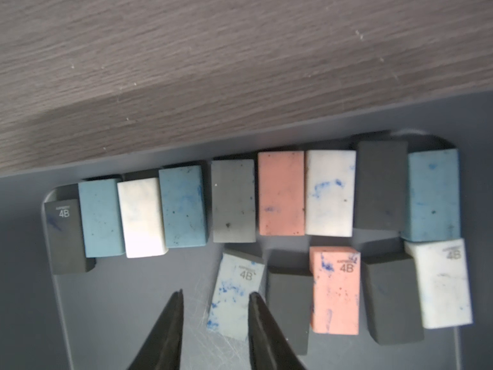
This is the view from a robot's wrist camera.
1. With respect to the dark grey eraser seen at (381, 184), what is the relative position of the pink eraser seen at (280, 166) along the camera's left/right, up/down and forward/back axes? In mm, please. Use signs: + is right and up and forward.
[-52, +9, +5]
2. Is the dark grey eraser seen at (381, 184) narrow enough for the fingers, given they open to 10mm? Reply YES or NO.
NO
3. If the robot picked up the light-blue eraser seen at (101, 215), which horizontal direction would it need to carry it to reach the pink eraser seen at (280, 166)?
right
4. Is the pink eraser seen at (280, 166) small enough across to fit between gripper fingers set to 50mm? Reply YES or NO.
YES
